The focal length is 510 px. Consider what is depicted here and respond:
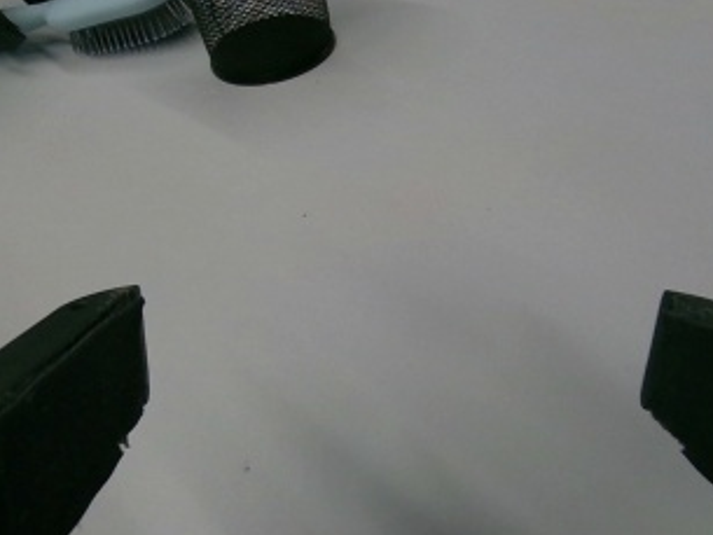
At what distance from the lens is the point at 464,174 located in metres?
0.225

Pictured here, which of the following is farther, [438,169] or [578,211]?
[438,169]

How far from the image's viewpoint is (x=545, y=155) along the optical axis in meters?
0.225

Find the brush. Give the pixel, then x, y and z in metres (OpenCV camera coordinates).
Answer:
(99, 17), at (-0.181, -0.176, 0.349)

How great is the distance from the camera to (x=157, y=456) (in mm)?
161

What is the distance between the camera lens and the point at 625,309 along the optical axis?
16.9 cm

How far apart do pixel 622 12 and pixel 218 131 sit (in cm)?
24.3

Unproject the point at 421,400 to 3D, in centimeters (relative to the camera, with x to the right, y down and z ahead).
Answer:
(2.0, 4.2, 16.0)

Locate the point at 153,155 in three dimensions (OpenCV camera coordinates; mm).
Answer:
(-112, -62, 276)

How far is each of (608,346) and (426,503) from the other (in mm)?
75

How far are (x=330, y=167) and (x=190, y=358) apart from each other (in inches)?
4.41

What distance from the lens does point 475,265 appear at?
191 mm

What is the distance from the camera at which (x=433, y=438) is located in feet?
0.496

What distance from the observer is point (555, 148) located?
0.227 m

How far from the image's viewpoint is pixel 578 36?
11.26 inches

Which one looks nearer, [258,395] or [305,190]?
[258,395]

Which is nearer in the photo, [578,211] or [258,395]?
[258,395]

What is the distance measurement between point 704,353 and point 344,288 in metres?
0.131

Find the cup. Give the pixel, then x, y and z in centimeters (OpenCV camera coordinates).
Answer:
[258,29], at (-5.6, -13.6, 28.6)
